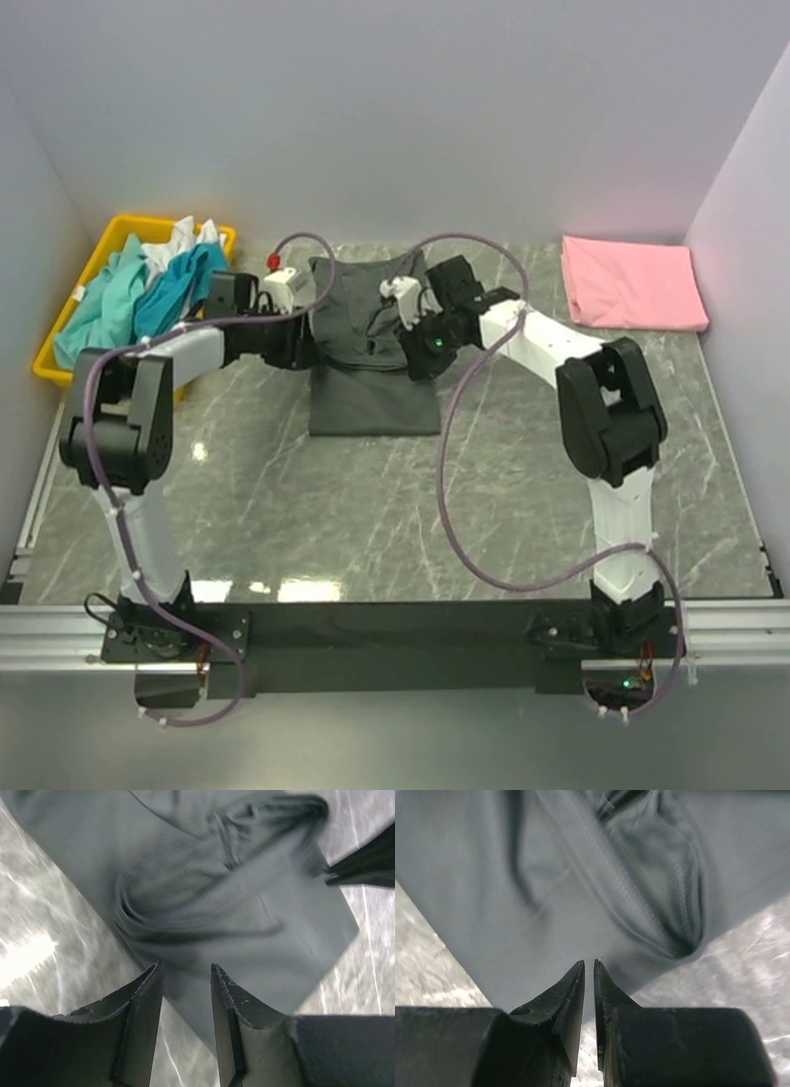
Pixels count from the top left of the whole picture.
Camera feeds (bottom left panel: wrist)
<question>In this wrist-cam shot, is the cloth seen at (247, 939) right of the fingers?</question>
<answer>yes</answer>
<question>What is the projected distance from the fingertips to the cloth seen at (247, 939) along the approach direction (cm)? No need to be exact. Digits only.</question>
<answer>6</answer>
